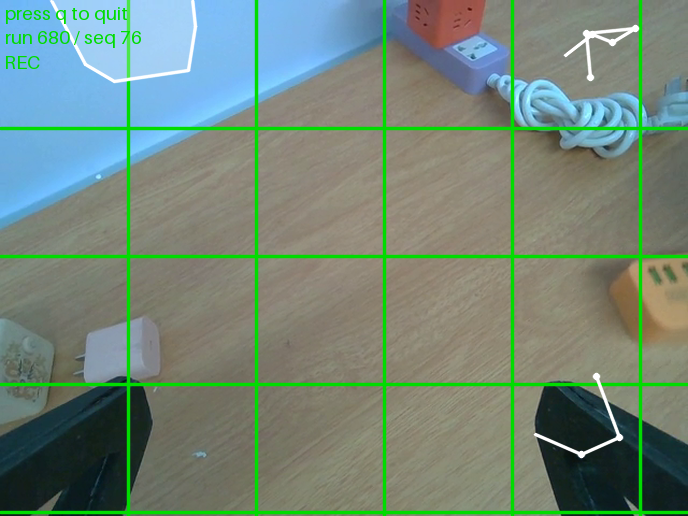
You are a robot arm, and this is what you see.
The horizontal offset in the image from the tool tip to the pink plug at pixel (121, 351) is 0.16 meters left.
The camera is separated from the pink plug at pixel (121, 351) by 0.29 meters.
